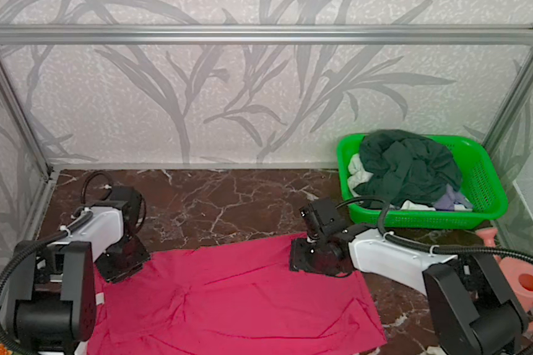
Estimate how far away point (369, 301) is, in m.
0.976
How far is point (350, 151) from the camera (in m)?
1.188
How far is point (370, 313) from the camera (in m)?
0.954
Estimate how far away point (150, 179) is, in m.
1.230
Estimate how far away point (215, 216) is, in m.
1.141
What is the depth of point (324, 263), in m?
0.855
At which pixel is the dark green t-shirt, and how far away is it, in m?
(405, 166), 1.065 m
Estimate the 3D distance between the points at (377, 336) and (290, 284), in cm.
21.1
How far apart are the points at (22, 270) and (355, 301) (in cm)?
65.7
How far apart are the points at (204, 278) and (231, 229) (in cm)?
15.3
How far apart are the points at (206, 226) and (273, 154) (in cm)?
29.8
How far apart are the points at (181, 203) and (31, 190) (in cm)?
42.0
